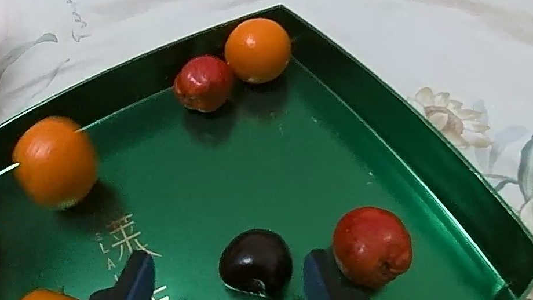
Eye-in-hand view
1. If the photo were rotated 90 degrees clockwise, would the large orange at (56, 161) appear above or below the red fruit at (202, 83)?
[A] above
[B] below
[A]
2. A horizontal line sweeps up the photo from the bottom edge. Which of the large orange at (56, 161) or the red fruit at (202, 83) does it touch first?
[A] the red fruit
[B] the large orange
[B]
3. For someone facing the lens head-on, which arm, left or right, would have to reach across their body to touch the green tray at (412, 123)?
[A] left
[B] right
[B]
4. To move the view from the large orange at (56, 161) over to the red fruit at (202, 83), should the frame pan right or left?
[A] left
[B] right
[B]
5. Is a rightward sweep from the image centre the one that risks meeting the green tray at (412, 123)?
[A] yes
[B] no
[A]
